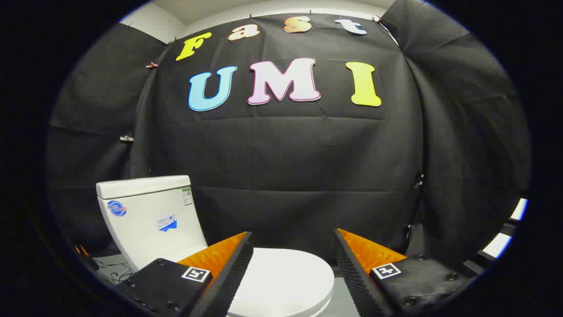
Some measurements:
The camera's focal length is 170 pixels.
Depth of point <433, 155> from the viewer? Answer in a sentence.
Along the camera's viewing axis, point <433, 155> is 0.595 meters out.
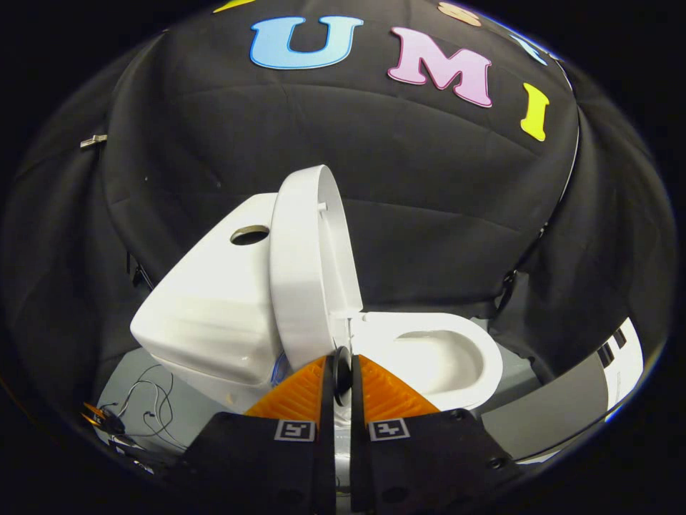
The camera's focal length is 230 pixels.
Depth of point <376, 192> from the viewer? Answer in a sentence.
Along the camera's viewing axis, point <376, 192> is 0.675 meters out.
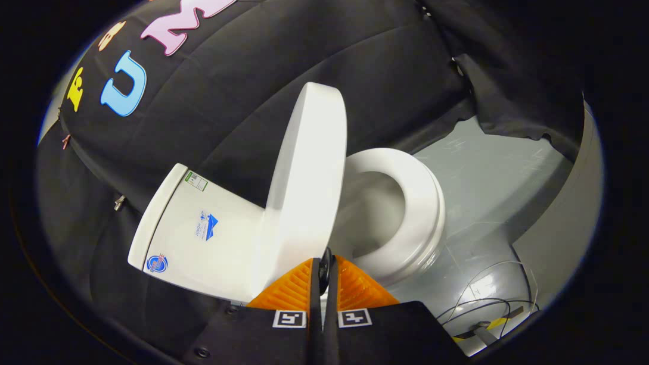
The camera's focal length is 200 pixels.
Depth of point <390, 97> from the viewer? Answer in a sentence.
Along the camera's viewing axis, point <390, 97> is 0.660 meters out.
